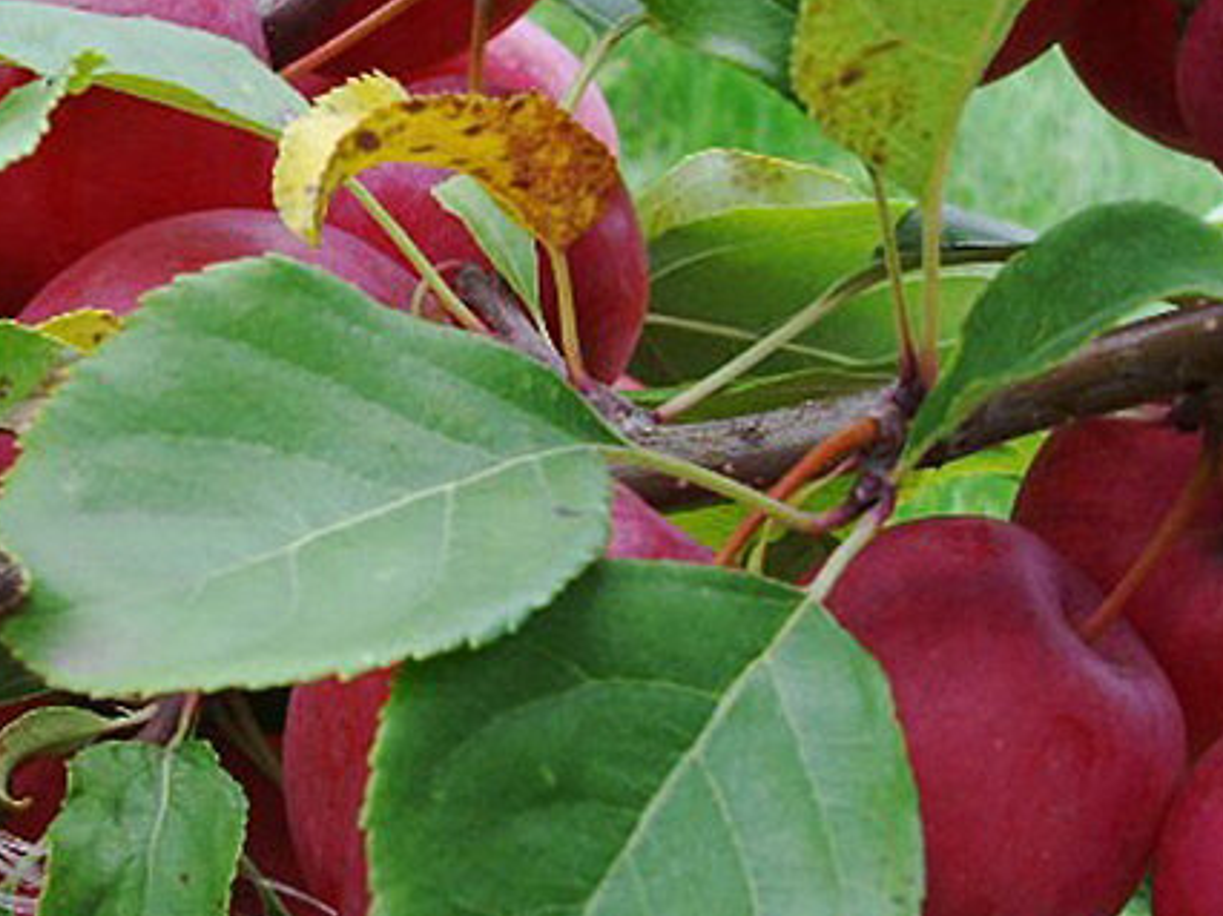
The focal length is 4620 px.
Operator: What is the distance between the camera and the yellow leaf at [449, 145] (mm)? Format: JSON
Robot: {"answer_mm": 501}
